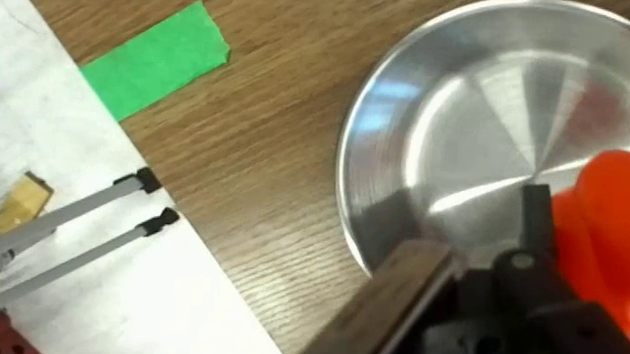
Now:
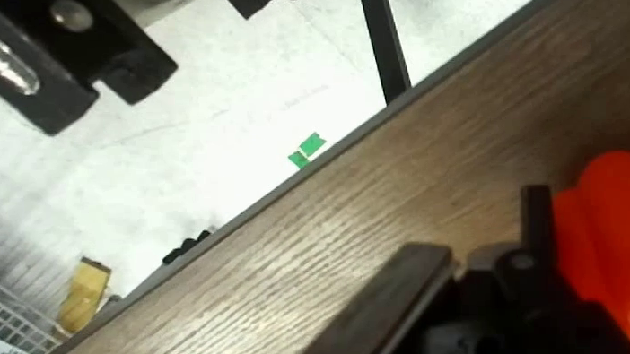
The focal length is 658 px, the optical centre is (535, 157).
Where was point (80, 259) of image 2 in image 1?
[24, 173]
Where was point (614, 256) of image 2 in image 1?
moved
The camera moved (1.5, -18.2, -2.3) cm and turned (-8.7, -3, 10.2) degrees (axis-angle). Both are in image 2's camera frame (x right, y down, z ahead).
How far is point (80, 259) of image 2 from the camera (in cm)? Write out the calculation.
Match in image 1: (24, 173)
Lens distortion: small
Corrected for the turn = (24, 173) rotated by (8.7, 3, -10.2) degrees = (80, 159)
Parallax in y = 159 − 259 = -100 px
Pixels from centre = 159 − 157 = 2 px
Depth = (focal length × move down − pixels from centre × move ahead) ÷ parallax = (658 × (-18.2) − 2 × (-2.3)) ÷ (-100) = (-11975.6 − (-4.6)) ÷ (-100) = -11971 ÷ (-100) = 119.7 cm
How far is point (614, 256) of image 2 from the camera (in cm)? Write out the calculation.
Match in image 1: it moved, so can't triangulate
Depth by eye ≈ 14.1 cm
